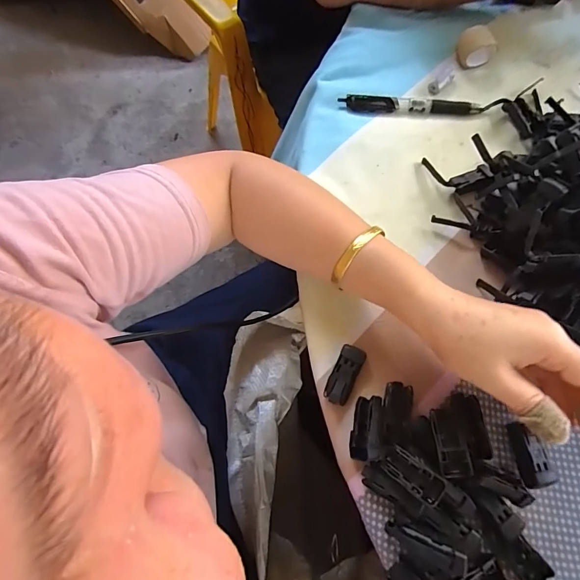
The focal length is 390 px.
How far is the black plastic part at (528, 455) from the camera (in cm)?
29.2
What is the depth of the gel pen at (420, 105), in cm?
39.5
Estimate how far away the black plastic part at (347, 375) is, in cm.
31.0
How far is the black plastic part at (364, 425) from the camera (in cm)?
29.2
